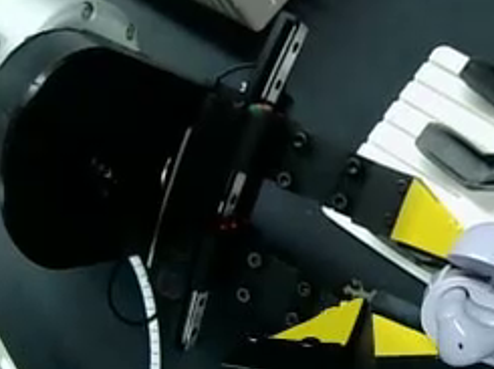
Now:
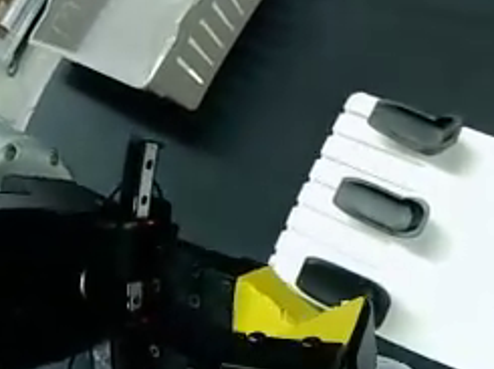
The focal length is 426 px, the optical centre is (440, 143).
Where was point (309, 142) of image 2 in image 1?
[385, 84]
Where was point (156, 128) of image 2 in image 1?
[211, 40]
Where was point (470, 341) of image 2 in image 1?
out of view
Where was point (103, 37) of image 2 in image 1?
out of view
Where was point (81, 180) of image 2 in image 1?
hidden
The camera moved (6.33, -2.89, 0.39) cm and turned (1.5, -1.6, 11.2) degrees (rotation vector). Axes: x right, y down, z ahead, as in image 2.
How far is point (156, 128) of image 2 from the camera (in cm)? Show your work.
Match in image 1: (211, 40)
Lens distortion: too large to triangulate
Depth ≈ 35.8 cm
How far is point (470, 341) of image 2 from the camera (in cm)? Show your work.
Match in image 1: out of view, so can't triangulate
Depth ≈ 25.5 cm
